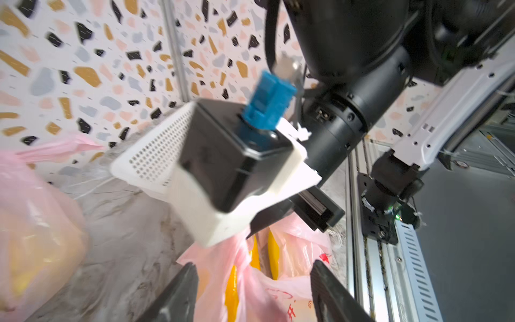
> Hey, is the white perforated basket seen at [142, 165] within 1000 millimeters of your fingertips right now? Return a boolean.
True
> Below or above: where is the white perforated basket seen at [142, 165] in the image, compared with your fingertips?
Above
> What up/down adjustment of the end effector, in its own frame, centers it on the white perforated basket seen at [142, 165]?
Down: 100 millimeters
